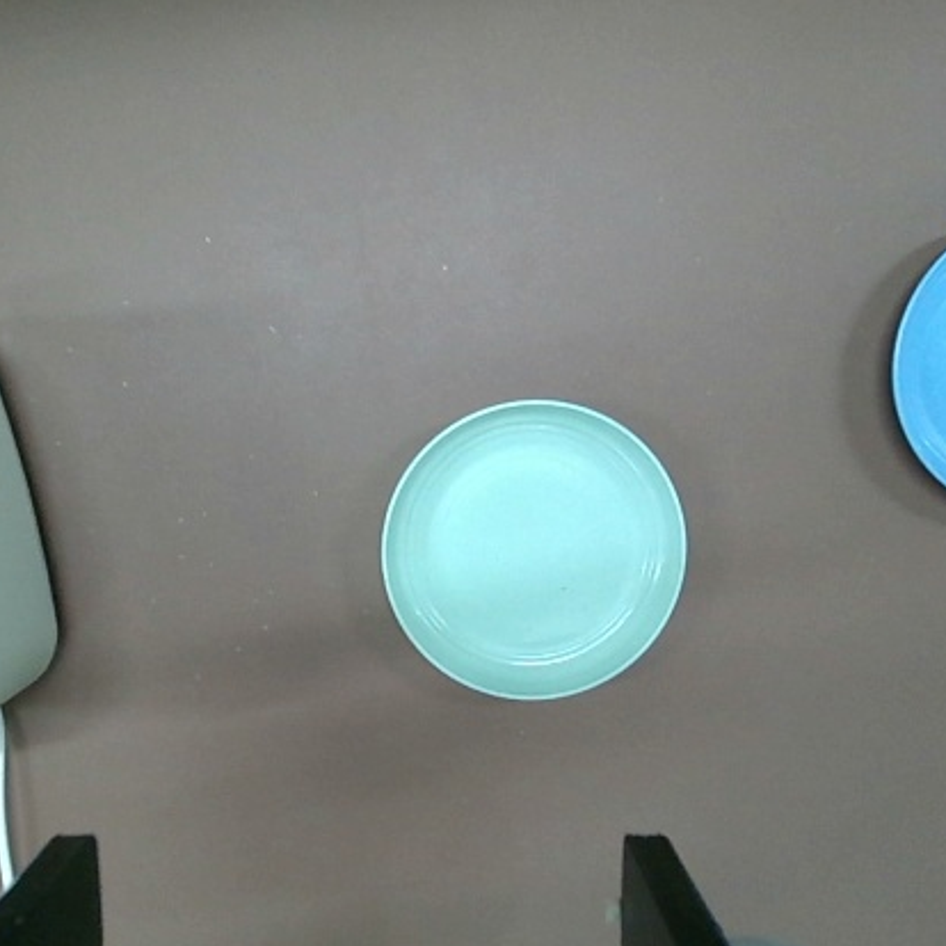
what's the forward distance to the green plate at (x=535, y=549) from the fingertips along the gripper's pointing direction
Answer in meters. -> 0.437 meters.
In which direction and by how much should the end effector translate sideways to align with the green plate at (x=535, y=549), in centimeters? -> Just about 8.7 centimeters right.
